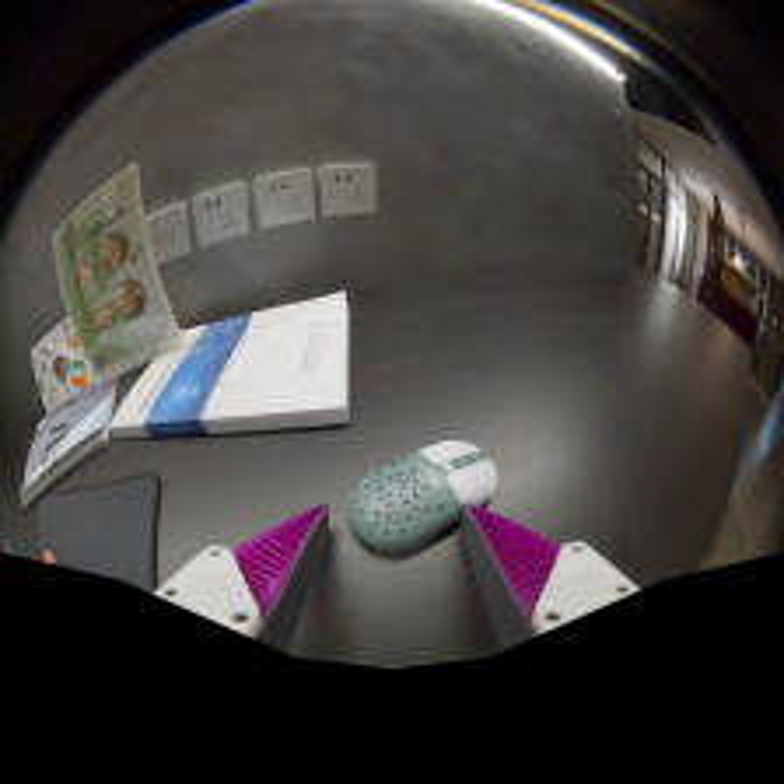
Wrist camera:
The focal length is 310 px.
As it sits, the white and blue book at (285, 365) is 3.5cm tall.
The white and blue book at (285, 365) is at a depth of 30.8cm.
